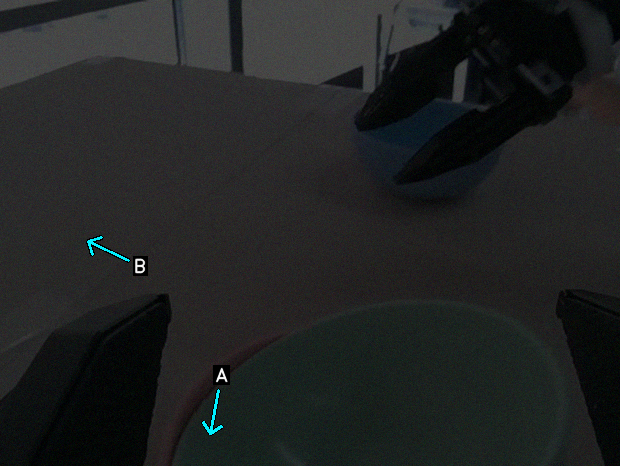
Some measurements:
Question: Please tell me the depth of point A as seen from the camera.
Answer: 20.7 cm or so.

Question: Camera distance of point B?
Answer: It's roughly 43.3 cm from the lens.

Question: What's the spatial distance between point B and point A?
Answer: Around 26.9 cm, point to point.

